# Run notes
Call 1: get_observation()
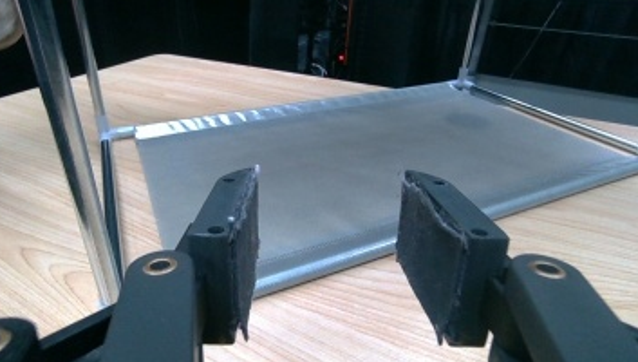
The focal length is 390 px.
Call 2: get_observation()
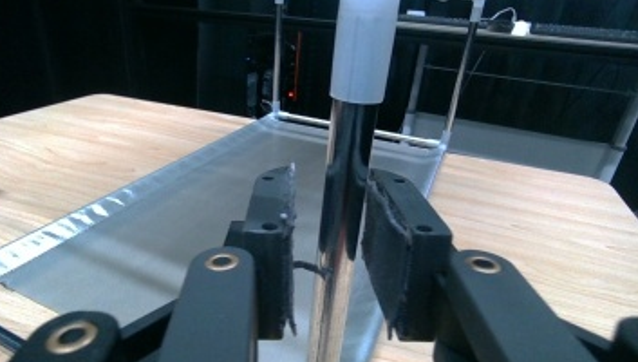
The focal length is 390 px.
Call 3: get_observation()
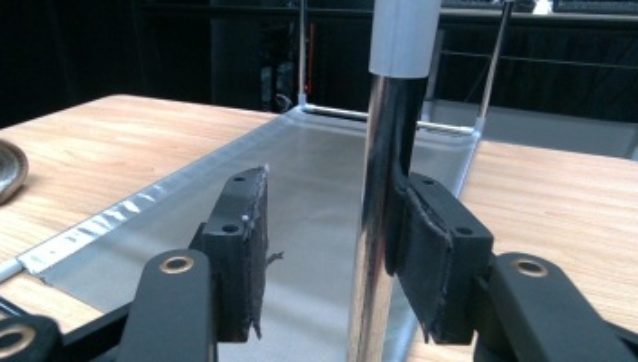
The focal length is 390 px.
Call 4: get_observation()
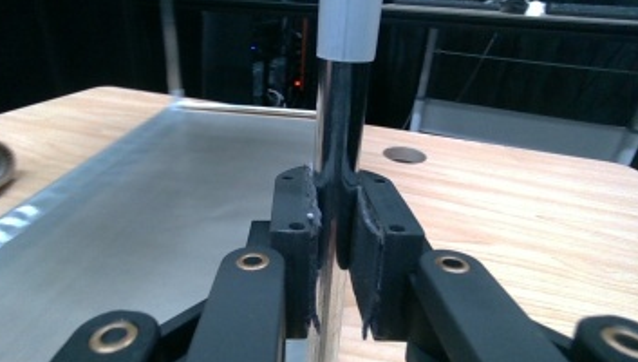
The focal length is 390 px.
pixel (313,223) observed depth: 3.2 in
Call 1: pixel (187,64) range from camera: 25.8 in
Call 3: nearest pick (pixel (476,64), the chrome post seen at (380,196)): The chrome post seen at (380,196)
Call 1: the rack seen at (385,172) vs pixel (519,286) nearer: Pixel (519,286)
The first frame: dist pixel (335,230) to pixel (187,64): 19.9 in
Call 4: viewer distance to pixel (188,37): 56.2 in
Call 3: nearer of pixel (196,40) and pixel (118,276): Pixel (118,276)
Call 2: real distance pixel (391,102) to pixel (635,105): 35.2 in
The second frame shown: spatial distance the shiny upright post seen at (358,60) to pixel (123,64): 63.8 in
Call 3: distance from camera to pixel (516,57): 66.8 in
